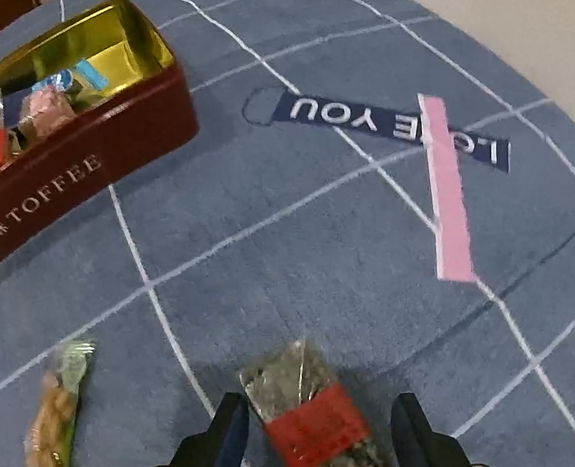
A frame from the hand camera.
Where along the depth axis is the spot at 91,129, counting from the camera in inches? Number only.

6.7

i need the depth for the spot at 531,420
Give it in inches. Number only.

4.8

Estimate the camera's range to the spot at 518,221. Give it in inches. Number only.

6.8

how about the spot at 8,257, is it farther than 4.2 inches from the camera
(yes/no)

yes

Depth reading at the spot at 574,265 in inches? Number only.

6.2

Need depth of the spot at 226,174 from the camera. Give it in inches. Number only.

7.8

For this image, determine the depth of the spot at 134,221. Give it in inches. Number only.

7.3

